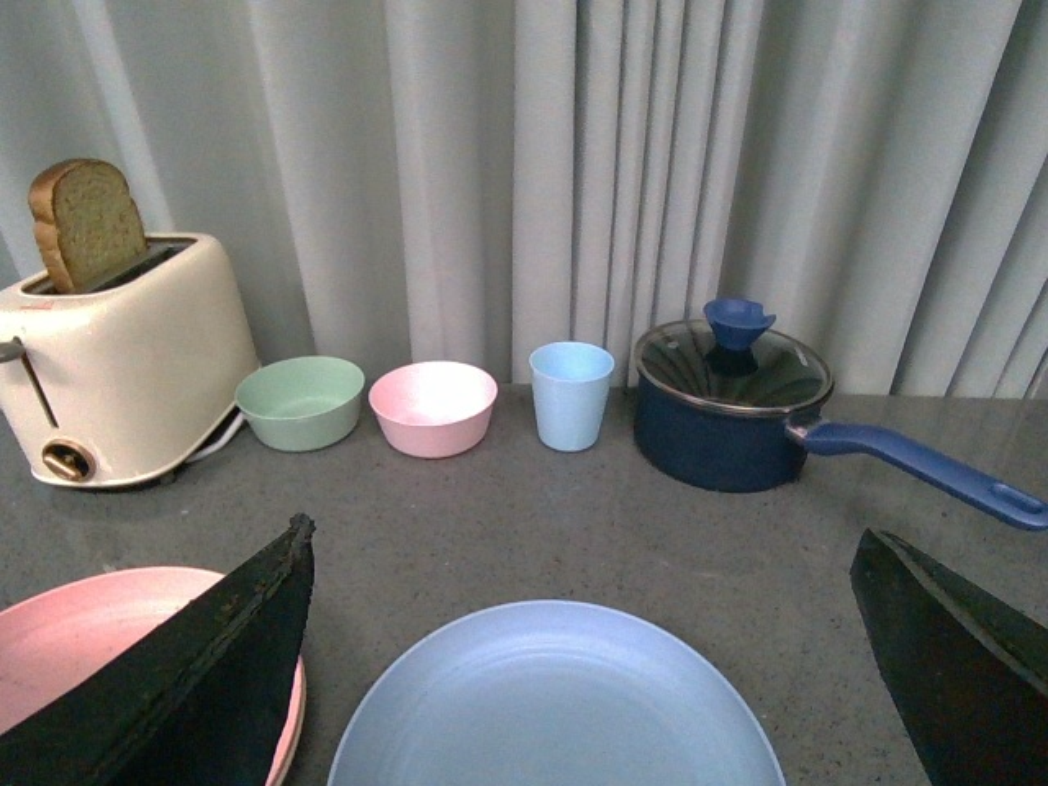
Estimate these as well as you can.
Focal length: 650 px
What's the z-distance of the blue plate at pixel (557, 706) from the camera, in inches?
14.7

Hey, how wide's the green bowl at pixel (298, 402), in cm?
10.9

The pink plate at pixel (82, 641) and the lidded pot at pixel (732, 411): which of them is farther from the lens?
lidded pot

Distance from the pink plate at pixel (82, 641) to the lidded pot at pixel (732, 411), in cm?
46.5

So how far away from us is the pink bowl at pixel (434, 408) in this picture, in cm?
64.3

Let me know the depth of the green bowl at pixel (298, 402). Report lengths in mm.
653

